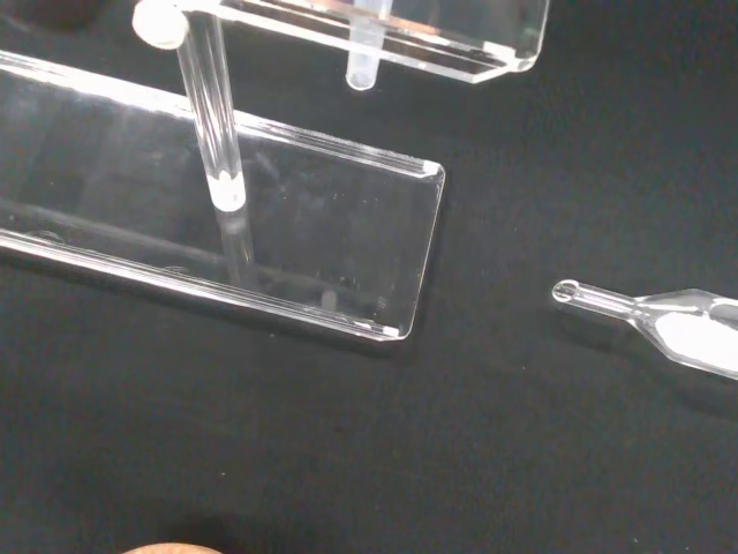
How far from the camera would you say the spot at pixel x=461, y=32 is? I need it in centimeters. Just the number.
16.5
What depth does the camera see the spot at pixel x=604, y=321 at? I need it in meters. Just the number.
0.341
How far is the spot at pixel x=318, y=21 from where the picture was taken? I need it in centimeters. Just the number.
16.6
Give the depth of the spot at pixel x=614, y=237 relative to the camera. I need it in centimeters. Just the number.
35.9
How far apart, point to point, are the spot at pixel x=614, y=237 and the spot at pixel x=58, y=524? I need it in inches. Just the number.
11.2
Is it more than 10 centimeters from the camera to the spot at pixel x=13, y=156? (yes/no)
Yes.
